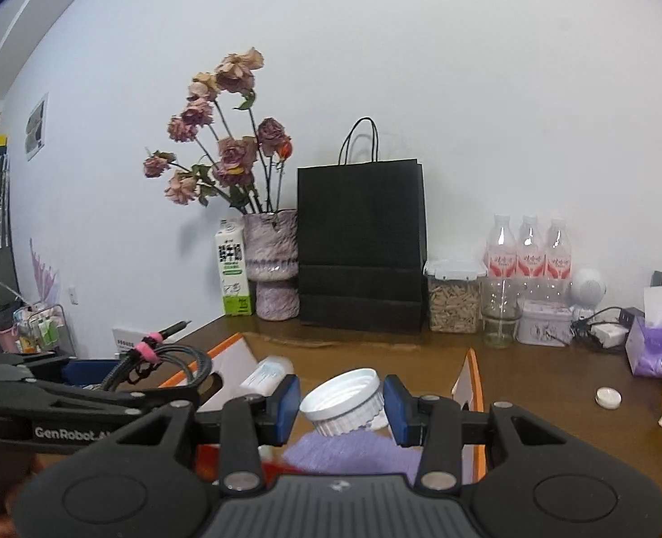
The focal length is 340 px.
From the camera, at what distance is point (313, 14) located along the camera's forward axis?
679mm

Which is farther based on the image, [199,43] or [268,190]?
[199,43]

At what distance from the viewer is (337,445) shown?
0.31m

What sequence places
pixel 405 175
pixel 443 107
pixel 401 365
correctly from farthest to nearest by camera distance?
pixel 443 107 > pixel 405 175 > pixel 401 365

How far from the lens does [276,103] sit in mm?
764

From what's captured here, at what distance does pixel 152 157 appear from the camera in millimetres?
681

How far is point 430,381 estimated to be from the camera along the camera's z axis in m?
0.41

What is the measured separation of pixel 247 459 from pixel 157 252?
3.637ft

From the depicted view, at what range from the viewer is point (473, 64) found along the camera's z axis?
58.1 centimetres

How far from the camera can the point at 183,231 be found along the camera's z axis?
0.95 meters

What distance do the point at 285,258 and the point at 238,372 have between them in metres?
0.32

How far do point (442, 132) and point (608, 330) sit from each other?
52.8cm

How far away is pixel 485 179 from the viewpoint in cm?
63.0

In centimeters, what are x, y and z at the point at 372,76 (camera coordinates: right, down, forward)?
(8.8, -44.0, 66.9)

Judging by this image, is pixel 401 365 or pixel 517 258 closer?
pixel 401 365

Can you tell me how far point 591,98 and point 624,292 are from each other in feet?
1.44

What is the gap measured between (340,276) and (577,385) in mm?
476

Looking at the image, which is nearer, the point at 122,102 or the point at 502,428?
the point at 502,428

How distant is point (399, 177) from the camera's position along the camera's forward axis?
58.6cm

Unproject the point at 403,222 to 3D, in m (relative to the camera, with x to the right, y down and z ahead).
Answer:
(0.130, -0.085, 0.599)

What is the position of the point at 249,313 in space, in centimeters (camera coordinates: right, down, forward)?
(-19.9, 10.7, 79.6)

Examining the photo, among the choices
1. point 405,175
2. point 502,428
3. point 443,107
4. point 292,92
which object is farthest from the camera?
point 292,92

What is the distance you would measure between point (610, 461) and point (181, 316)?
1136mm
